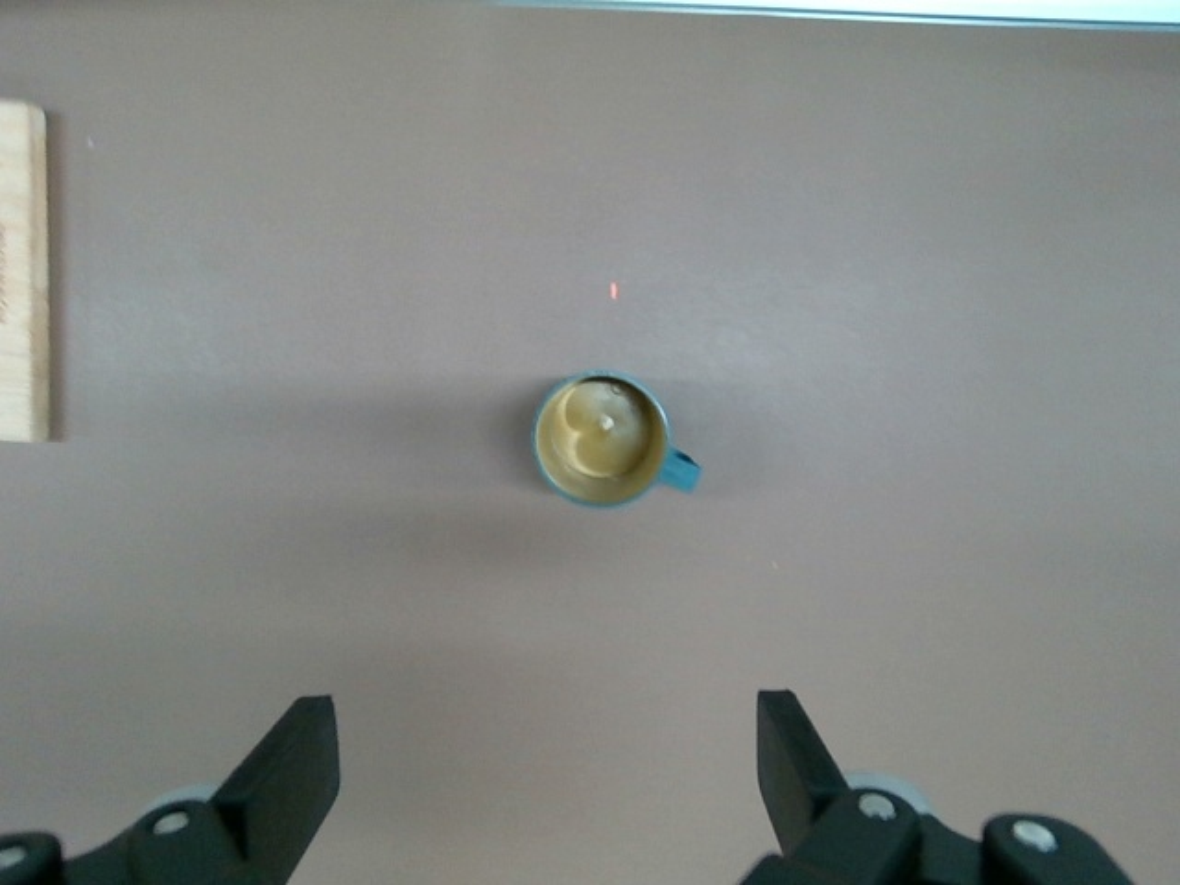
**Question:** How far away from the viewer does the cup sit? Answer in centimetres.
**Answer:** About 50.9 cm.

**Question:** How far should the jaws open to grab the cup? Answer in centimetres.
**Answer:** About 9.2 cm.

